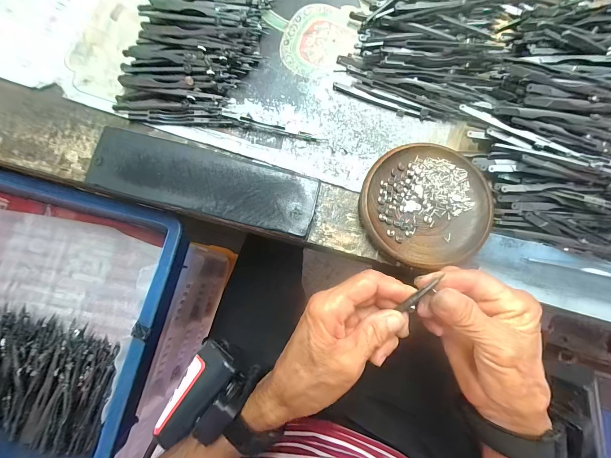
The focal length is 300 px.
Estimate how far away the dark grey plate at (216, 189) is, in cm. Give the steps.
Edge pixels: (92, 155), (314, 208)
Real span ≈ 21.4 cm
Apparent span = sqrt((314 - 92)^2 + (208 - 155)^2) = 228 px
Depth = focal length * real span / apparent span = 300 * 21.4 / 228 = 28.2 cm
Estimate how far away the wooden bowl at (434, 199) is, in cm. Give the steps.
Edge pixels: (358, 206), (494, 207)
Real span ≈ 12.6 cm
Apparent span = sqrt((494 - 358)^2 + (207 - 206)^2) = 136 px
Depth = focal length * real span / apparent span = 300 * 12.6 / 136 = 27.8 cm
